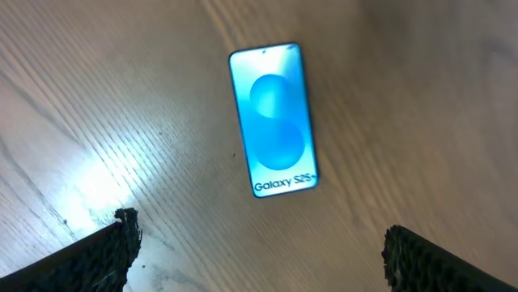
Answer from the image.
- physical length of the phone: 16 cm
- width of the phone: 8 cm
